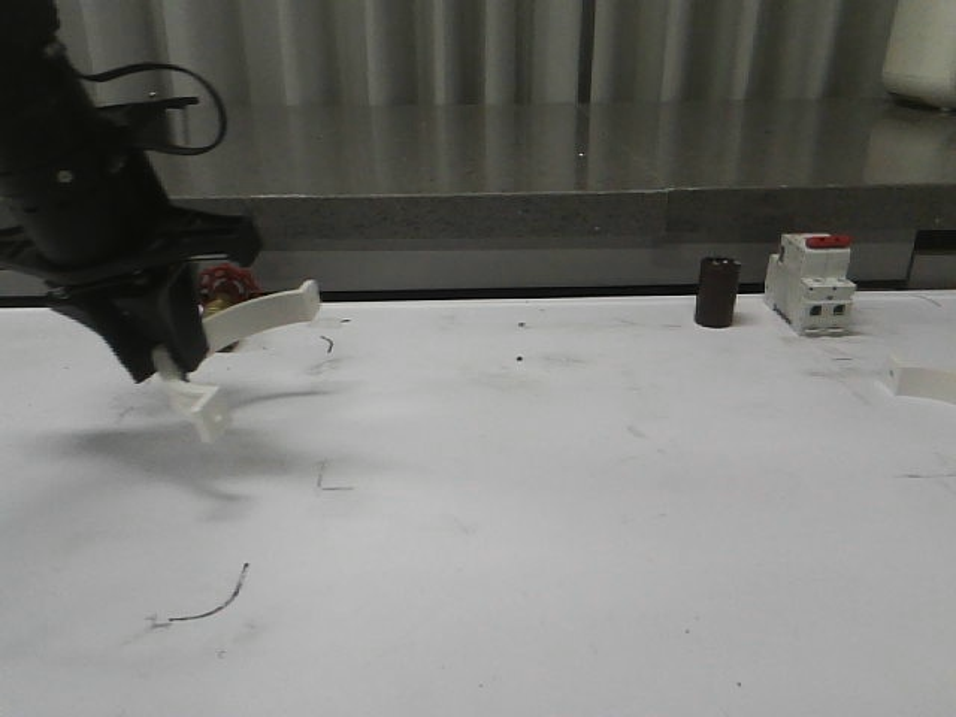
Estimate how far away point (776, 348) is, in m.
0.562
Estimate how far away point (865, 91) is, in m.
1.267
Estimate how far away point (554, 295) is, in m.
0.665
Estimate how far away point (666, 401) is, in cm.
48.7
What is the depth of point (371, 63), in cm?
119.8
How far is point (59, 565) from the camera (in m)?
0.349
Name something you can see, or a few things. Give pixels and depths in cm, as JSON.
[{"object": "black cylindrical capacitor", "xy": [720, 283], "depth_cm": 57.3}, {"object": "white object on countertop", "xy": [920, 63], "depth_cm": 101.3}]
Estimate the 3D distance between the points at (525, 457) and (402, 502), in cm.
8.0
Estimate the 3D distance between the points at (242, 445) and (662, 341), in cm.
32.2
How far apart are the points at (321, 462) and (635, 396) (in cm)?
21.1
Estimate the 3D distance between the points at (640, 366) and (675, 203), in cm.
16.8
